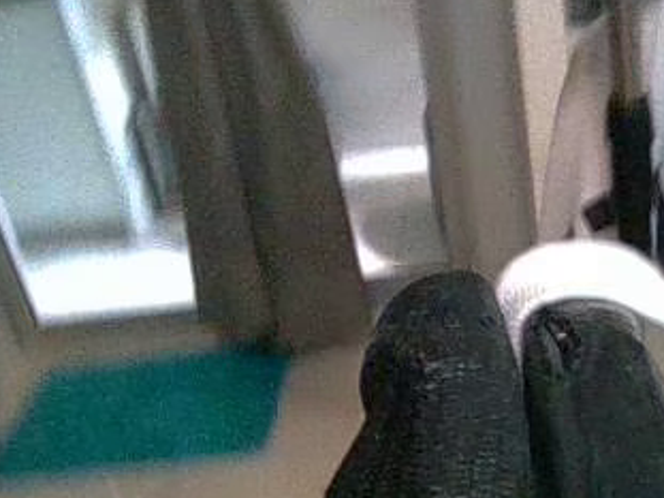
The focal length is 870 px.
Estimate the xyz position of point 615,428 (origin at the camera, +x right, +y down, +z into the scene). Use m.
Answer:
(0.022, 0.014, 0.066)

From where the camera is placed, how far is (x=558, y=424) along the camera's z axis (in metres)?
0.068

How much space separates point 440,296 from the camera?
8.7cm

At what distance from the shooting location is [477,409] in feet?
0.223

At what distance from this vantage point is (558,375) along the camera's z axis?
0.245 ft

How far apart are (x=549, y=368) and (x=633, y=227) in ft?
1.603

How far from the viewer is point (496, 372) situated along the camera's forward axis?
73 millimetres

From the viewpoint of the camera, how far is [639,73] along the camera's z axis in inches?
19.30

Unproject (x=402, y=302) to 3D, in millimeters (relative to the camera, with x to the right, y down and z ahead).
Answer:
(7, 5, 89)

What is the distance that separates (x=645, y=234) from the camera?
533mm

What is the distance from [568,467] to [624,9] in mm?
464

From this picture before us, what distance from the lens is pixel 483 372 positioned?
0.072m

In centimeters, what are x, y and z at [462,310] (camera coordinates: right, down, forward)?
(1.3, 0.6, 8.2)

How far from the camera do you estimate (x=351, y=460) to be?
7.2 cm
